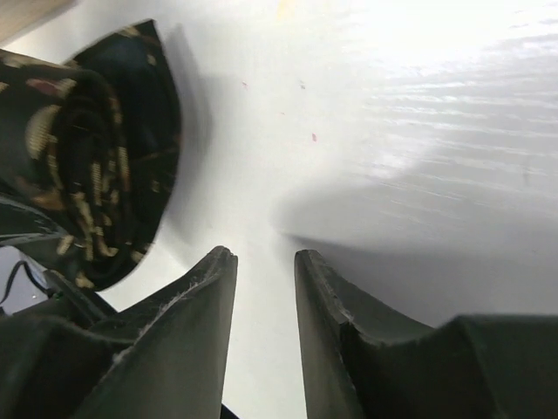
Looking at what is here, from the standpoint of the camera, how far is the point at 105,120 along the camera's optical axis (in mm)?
158

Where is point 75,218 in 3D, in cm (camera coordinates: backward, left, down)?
(-15.8, 8.7, 0.4)

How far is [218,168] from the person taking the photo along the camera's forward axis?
0.603 feet

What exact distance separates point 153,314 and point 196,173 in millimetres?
130

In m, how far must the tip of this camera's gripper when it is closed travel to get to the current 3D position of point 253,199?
0.03

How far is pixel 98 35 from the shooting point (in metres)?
0.23

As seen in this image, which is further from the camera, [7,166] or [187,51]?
[187,51]

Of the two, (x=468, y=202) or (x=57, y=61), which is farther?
(x=57, y=61)

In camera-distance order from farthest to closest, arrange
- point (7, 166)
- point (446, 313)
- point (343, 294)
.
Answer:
point (7, 166)
point (446, 313)
point (343, 294)

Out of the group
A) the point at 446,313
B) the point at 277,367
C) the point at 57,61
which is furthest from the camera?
the point at 57,61

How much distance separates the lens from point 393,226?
12.5 centimetres

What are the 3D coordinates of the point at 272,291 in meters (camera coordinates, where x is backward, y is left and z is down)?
(-0.181, 0.003, 0.039)

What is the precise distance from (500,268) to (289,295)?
0.09m

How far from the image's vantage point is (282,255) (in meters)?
0.17

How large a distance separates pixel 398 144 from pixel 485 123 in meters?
0.03

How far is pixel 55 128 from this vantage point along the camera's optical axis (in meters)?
0.14

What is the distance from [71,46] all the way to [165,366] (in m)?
0.29

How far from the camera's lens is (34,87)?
0.14m

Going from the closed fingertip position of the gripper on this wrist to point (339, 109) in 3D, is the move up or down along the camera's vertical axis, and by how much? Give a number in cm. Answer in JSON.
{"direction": "up", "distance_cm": 5.1}

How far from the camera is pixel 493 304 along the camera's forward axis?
0.11m

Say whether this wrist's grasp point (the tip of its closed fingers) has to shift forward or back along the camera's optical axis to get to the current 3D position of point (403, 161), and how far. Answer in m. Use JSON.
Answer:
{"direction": "back", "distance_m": 0.033}

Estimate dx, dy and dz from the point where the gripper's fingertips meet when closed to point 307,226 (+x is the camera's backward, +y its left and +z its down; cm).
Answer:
(-0.3, -1.7, -1.1)

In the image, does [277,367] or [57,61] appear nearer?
[277,367]

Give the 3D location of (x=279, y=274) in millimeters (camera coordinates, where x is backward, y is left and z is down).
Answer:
(-174, 0, 30)

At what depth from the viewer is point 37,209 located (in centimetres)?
15.5

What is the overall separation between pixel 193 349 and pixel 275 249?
99 millimetres

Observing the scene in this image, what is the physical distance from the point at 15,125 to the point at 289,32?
105 millimetres
